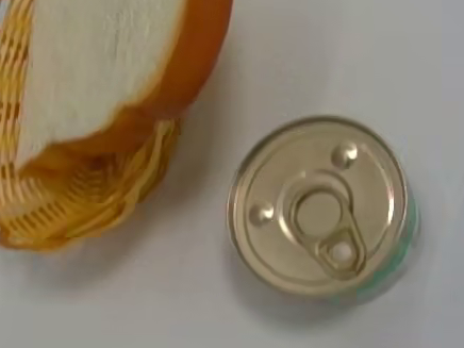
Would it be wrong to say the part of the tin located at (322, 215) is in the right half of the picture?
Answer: no
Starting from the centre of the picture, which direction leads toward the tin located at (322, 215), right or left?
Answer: right
